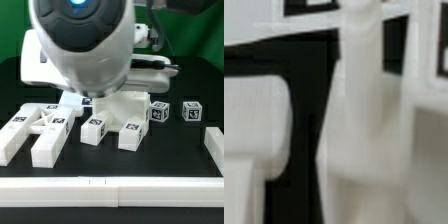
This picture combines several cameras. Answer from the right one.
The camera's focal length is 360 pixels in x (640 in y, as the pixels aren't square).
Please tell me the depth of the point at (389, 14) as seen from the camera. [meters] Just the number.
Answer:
0.260
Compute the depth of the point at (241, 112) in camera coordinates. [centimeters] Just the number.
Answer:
21.3
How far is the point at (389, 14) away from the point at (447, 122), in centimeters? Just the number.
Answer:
12.8
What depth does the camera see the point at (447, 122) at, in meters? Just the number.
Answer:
0.140
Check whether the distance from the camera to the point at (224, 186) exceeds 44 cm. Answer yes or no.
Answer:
no
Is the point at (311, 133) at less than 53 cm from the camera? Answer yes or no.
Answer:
yes
